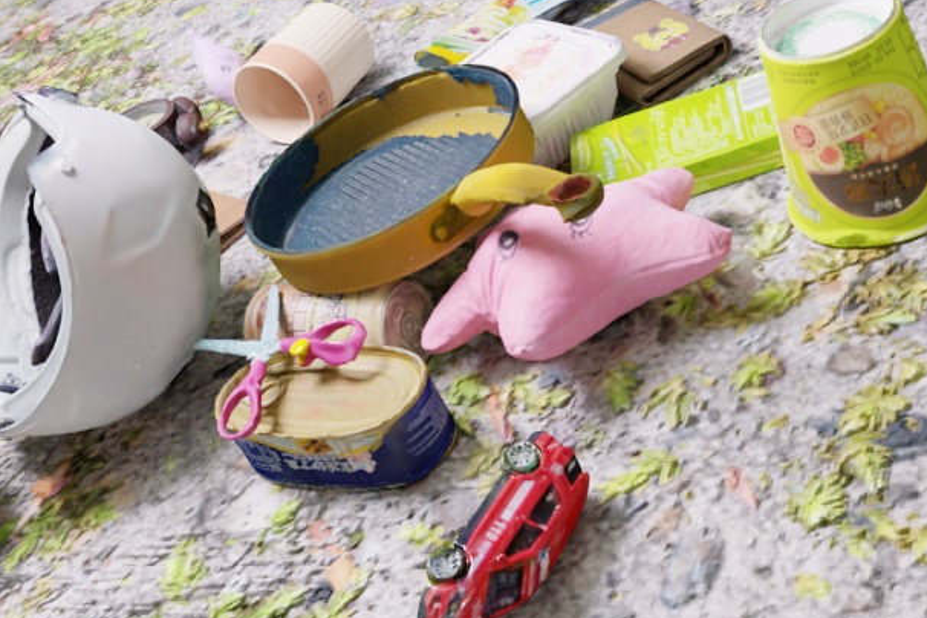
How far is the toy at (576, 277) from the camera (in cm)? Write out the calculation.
Endpoints: (422, 336), (693, 188)
Actual size ≈ 18.0 cm
Size in pixels = √((693 − 422)² + (336 − 188)²) = 309 px
Focal length ≈ 1400 px
Depth = focal length × actual size / size in pixels = 1400 × 18.0 / 309 = 81.6 cm
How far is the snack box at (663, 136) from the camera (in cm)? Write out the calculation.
Endpoints: (572, 170), (772, 106)
Actual size ≈ 13.9 cm
Size in pixels = √((772 − 572)² + (170 − 106)²) = 210 px
Depth = focal length × actual size / size in pixels = 1400 × 13.9 / 210 = 92.7 cm
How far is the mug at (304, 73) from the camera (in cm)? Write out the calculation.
Endpoints: (248, 124), (360, 19)
Actual size ≈ 13.4 cm
Size in pixels = √((360 − 248)² + (124 − 19)²) = 154 px
Depth = focal length × actual size / size in pixels = 1400 × 13.4 / 154 = 121.8 cm
